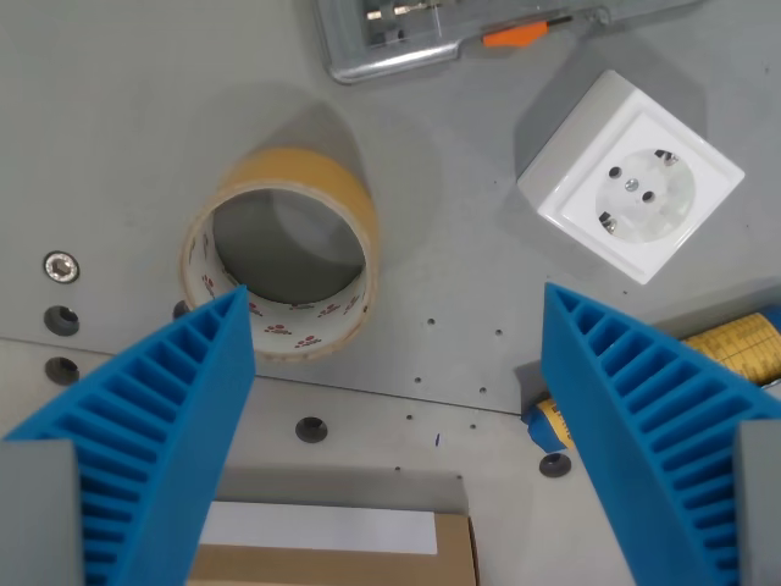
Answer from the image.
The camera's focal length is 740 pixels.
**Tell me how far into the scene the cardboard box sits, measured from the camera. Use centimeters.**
roughly 40.5cm

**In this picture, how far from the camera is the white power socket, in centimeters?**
roughly 31.7cm

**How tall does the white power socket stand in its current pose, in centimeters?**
roughly 5.1cm

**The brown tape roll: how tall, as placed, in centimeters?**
roughly 5.3cm

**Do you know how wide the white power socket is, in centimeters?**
roughly 7.3cm

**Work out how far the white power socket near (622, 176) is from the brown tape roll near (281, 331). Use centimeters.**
roughly 17.0cm

